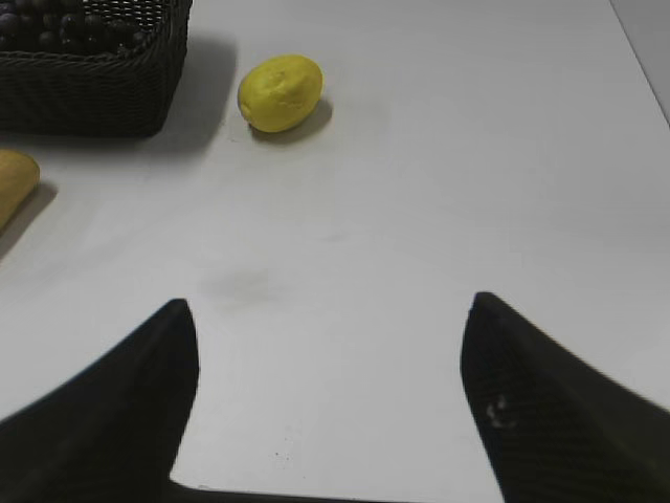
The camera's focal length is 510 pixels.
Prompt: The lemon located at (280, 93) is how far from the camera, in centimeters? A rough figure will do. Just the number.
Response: 43

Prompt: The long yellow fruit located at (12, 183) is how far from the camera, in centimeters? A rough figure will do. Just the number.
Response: 39

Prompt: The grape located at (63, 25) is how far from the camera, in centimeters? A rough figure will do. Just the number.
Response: 48

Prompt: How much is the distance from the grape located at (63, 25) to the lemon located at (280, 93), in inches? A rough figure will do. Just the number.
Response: 9

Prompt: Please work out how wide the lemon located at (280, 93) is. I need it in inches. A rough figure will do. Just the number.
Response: 3

